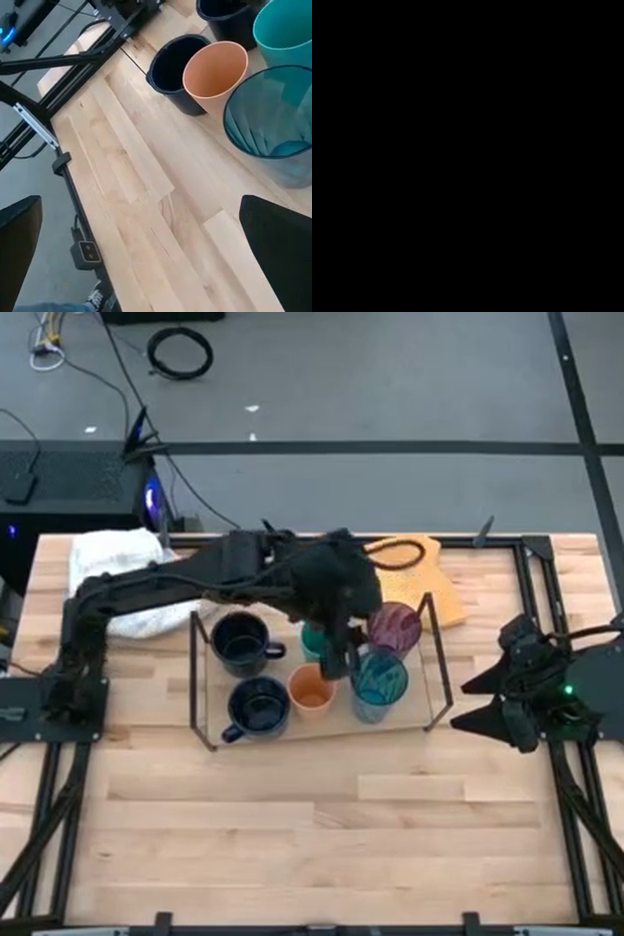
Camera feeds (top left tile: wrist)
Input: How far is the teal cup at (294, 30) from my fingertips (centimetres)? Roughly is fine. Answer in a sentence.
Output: The distance separating the teal cup at (294, 30) from the fingertips is 35 cm.
